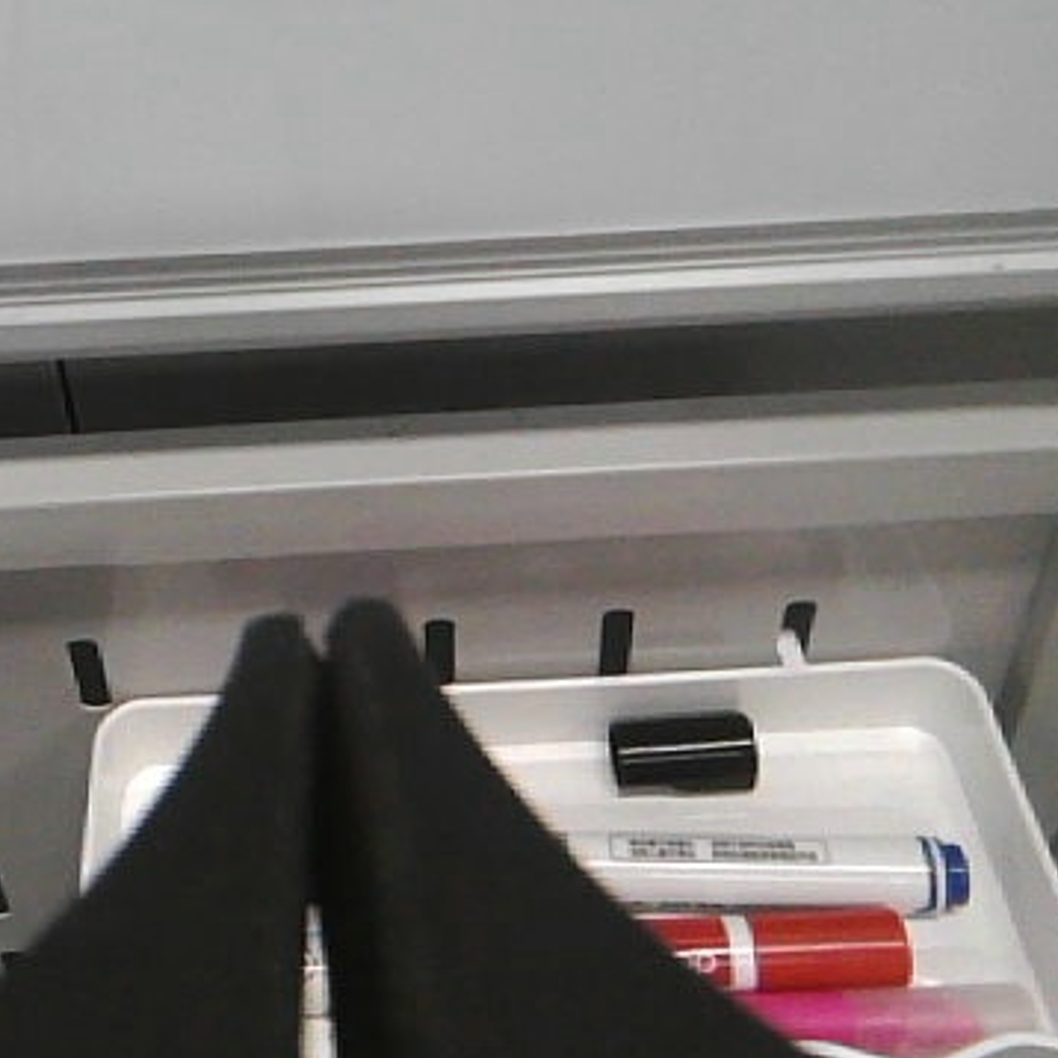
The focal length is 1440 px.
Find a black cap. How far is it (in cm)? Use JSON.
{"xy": [684, 752], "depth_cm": 33.0}
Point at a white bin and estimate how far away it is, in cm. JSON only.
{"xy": [944, 710], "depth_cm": 33.3}
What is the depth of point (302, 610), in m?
0.346
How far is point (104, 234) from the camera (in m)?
0.305
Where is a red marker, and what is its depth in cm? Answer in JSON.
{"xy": [796, 947], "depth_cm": 29.9}
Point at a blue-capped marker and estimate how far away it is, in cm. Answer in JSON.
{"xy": [796, 864], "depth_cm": 31.1}
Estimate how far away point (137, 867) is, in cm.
7.7
